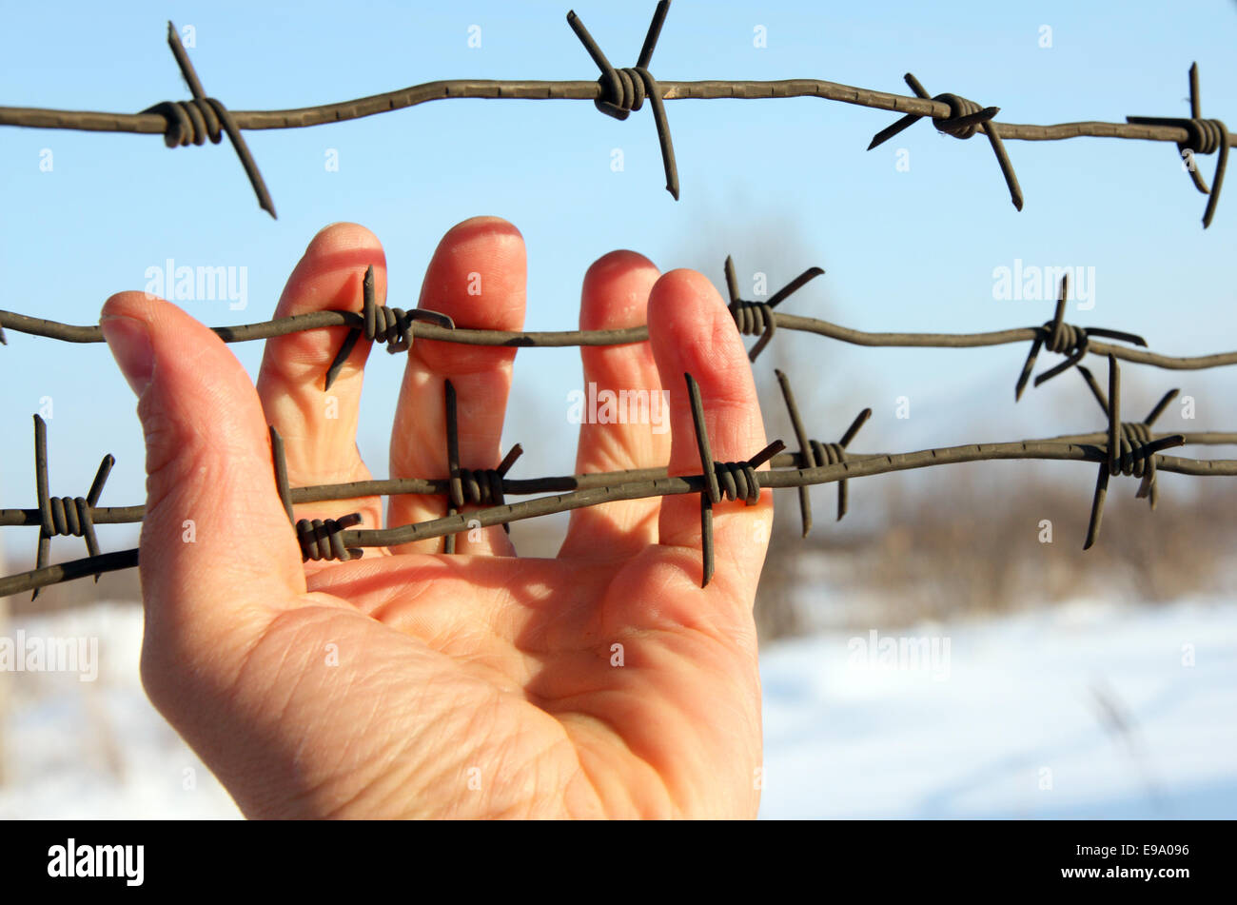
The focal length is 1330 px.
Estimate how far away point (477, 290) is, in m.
0.257
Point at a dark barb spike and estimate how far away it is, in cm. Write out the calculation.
Position in the image: (708, 478)
Edges: (688, 374), (708, 583)
Span in the image = √((708 − 688)² + (583 − 374)²) = 210 px
Actual span ≈ 3.5 cm
Depth = focal length × actual span / span in the image = 1330 × 3.5 / 210 = 22.2 cm
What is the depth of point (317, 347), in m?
0.256
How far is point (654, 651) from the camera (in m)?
0.222
